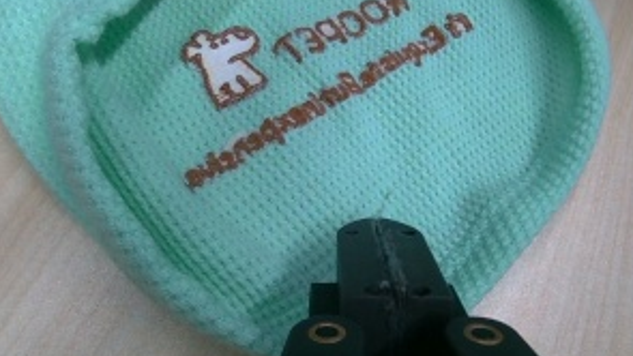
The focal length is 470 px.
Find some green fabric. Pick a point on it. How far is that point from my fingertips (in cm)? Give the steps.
Where the fingertips would meet: at (374, 260), depth ≈ 11.4 cm
Green fabric: at (443, 149), depth ≈ 12.6 cm
Ahead = object depth - fingertip depth = 12.6 - 11.4 = 1.2 cm
Right of the fingertips ≈ 2.0 cm
Down from the fingertips ≈ -2.9 cm
Total distance = sqrt(ahead^2 + right^2 + down^2) = sqrt(1.2^2 + 2.0^2 + (-2.9)^2) = 3.7 cm
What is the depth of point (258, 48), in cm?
12.4
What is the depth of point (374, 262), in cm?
8.5
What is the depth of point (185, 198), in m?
0.093
